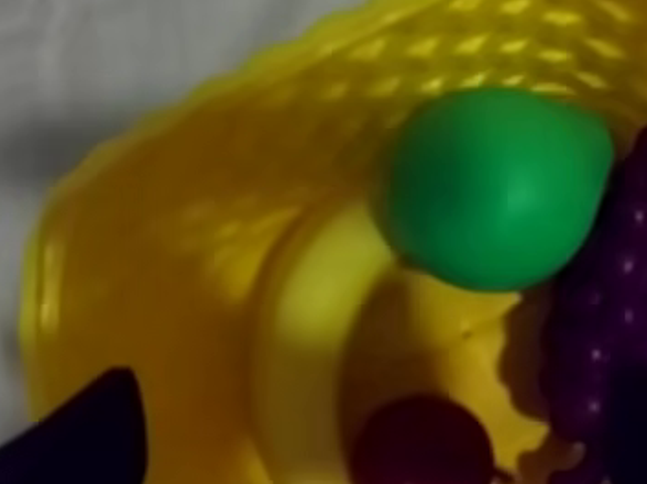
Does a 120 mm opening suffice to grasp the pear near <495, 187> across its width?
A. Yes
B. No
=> A
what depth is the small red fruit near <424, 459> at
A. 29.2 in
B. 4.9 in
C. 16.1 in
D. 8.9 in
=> D
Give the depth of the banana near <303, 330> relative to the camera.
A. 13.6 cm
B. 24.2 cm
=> B
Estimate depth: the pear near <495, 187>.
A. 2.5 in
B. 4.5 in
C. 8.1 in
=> C
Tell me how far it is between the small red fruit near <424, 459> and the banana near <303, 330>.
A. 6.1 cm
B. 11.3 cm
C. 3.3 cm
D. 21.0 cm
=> A
